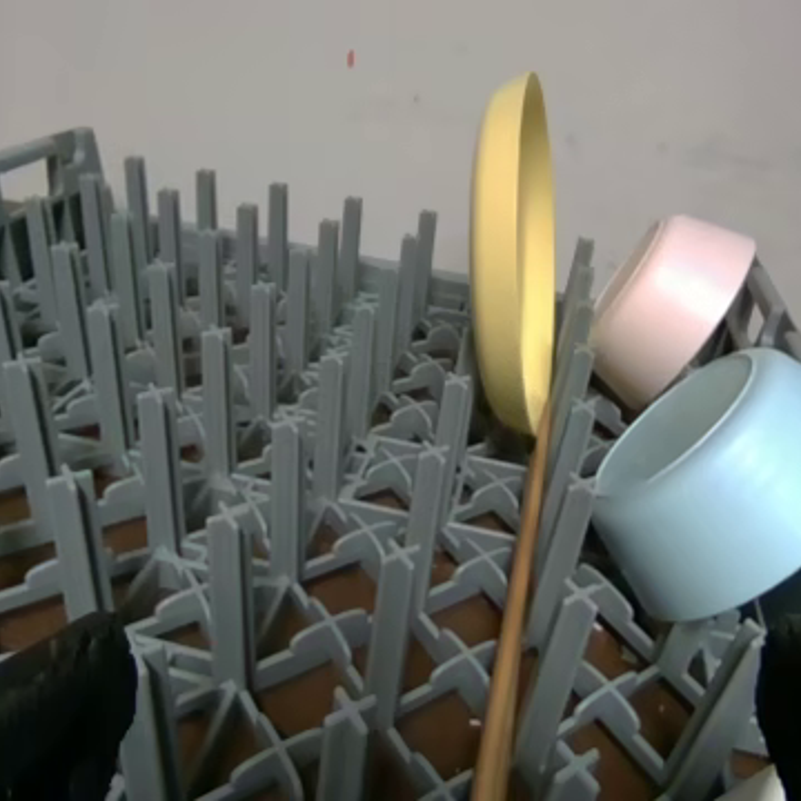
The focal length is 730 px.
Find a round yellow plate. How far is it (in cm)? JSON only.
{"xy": [512, 185], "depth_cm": 29.3}
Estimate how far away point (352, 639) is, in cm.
27.8
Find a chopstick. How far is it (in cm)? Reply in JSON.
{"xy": [492, 755], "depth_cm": 22.4}
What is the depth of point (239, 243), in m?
0.493
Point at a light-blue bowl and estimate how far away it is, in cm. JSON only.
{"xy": [739, 470], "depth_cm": 24.1}
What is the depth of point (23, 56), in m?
0.593
